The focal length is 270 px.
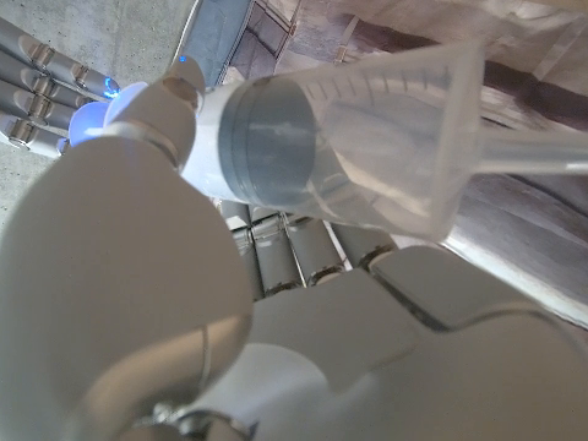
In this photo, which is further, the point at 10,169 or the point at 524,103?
the point at 10,169

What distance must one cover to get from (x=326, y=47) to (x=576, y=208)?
0.47 meters

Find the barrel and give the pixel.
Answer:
[390,128]

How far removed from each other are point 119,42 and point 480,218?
87.8 cm

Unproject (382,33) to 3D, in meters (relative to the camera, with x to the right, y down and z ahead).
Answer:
(0.147, -0.293, 0.498)

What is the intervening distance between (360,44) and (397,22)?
6.1 centimetres

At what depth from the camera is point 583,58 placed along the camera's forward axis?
0.40m

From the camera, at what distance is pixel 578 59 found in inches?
15.79

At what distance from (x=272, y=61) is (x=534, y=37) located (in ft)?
1.51

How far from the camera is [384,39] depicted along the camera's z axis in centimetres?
49.5

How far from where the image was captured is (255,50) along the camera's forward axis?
684 millimetres

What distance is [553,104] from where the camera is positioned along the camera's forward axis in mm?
409

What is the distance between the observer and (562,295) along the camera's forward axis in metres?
0.40

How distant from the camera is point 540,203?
41.0cm

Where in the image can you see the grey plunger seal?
[270, 146]

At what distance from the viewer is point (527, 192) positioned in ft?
1.36

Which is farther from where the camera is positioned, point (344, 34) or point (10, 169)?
point (10, 169)

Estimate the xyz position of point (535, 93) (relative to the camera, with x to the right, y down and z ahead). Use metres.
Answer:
(0.319, -0.155, 0.415)
